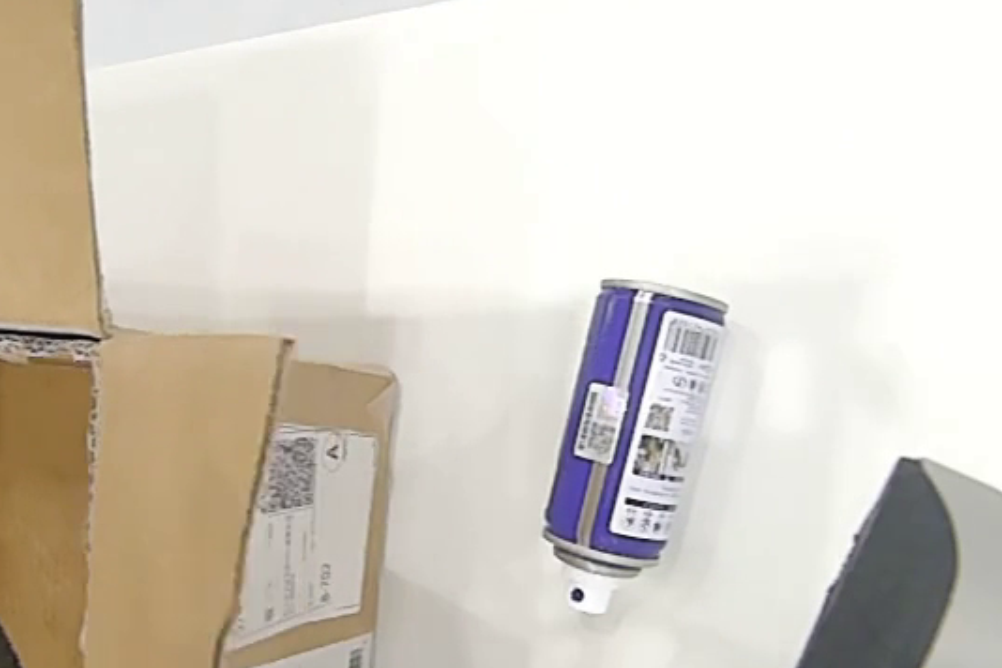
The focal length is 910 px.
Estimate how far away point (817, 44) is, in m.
0.313
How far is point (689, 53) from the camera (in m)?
0.333
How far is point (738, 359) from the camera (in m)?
0.328
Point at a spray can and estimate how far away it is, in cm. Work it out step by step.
Position in the image: (638, 440)
Endpoints: (588, 611), (667, 290)
Apparent size = √((667 − 588)² + (611 − 290)²) = 331 px
Actual size ≈ 11.8 cm
Depth = focal length × actual size ÷ apparent size = 910 × 11.8 ÷ 331 = 32.4 cm
